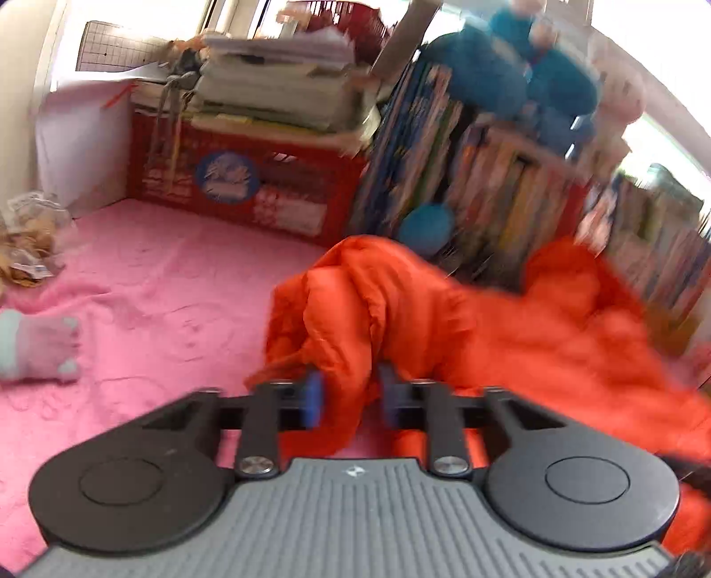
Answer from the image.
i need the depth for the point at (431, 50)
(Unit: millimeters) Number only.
382
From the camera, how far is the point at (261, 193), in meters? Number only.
0.438
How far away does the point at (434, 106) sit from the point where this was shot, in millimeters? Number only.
392
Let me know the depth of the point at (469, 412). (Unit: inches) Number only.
3.5
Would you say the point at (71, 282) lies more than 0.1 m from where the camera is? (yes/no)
Yes.
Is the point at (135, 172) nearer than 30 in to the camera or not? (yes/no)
Yes.
